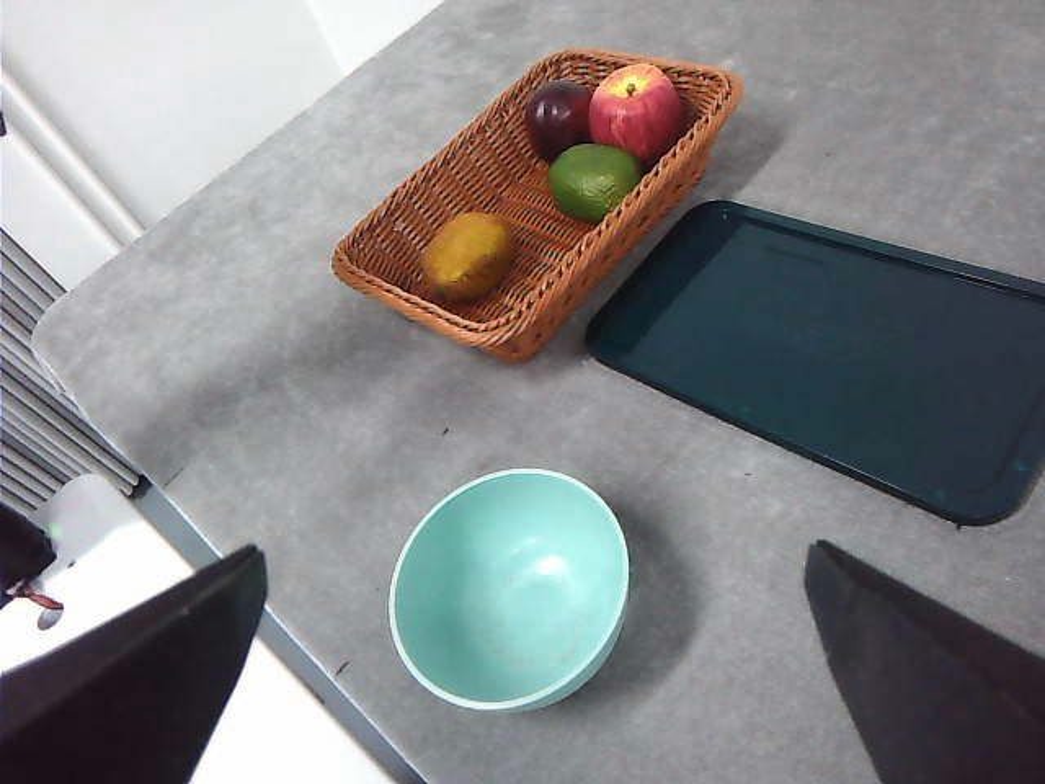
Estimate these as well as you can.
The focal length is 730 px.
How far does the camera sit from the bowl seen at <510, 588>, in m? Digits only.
0.399
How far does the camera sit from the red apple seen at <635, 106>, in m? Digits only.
0.528
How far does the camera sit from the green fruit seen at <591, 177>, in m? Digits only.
0.524
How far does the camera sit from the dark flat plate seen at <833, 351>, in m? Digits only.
0.440
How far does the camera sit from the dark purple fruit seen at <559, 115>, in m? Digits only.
0.563
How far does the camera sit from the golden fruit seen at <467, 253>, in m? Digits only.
0.515
